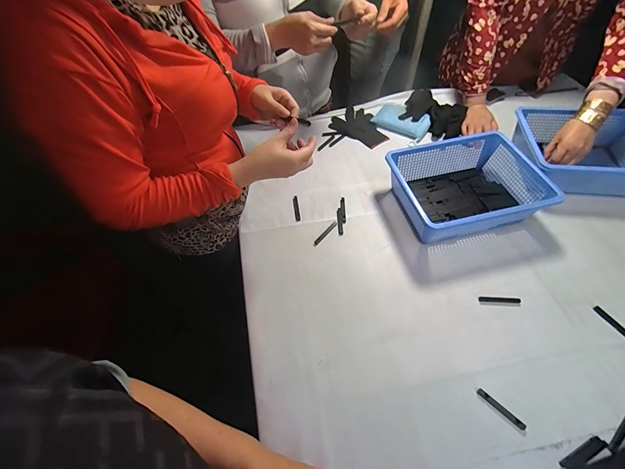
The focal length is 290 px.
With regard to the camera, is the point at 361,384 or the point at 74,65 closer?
the point at 74,65

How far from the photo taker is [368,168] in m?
0.827

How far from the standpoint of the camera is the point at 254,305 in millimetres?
592

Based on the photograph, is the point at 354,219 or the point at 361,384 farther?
the point at 354,219

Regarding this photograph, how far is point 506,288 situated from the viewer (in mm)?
591

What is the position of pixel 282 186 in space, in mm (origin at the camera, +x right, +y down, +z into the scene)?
(-79, -127, 768)

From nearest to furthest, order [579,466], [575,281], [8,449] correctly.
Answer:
[8,449] → [579,466] → [575,281]

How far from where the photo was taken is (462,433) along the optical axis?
0.454 metres

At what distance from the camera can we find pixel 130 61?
1.118 ft

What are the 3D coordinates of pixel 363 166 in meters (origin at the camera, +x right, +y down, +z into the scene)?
(0.144, -0.195, 0.832)

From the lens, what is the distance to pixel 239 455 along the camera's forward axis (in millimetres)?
336

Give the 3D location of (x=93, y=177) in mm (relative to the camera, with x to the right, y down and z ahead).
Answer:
(-286, -75, 382)

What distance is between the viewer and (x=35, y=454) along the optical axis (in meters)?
0.152

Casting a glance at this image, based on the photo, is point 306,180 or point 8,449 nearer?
point 8,449

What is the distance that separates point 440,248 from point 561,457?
382mm

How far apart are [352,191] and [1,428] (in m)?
0.707

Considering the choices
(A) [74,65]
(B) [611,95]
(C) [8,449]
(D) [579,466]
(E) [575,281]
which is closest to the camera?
(C) [8,449]

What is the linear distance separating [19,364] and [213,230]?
44.1 cm

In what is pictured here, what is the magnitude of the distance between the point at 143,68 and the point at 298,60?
55.9 centimetres

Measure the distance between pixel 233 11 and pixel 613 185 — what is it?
3.255ft

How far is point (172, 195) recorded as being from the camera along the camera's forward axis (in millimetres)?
442

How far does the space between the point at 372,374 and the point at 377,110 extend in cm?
82.5

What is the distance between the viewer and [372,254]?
0.648m
